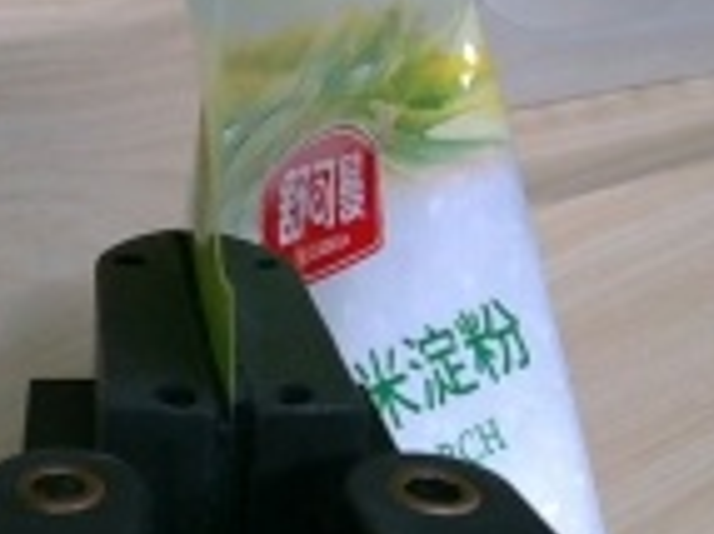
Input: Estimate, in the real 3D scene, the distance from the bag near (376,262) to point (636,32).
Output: 190mm
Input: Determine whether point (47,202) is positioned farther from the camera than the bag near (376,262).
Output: yes
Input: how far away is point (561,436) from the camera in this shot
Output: 153mm
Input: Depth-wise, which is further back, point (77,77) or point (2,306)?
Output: point (77,77)
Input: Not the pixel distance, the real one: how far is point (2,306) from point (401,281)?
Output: 105mm
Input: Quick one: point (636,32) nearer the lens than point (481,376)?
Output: no
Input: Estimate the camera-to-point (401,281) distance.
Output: 147mm
